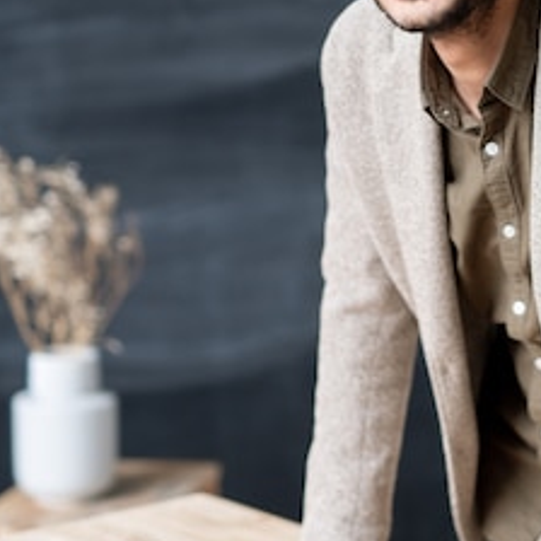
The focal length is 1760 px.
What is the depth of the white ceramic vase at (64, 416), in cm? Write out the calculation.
Opposite edges: (64, 347), (64, 503)
Real span ≈ 31.7 cm
Span in the image = 503 - 347 = 156 px
Depth = focal length × real span / span in the image = 1760 × 31.7 / 156 = 357.6 cm
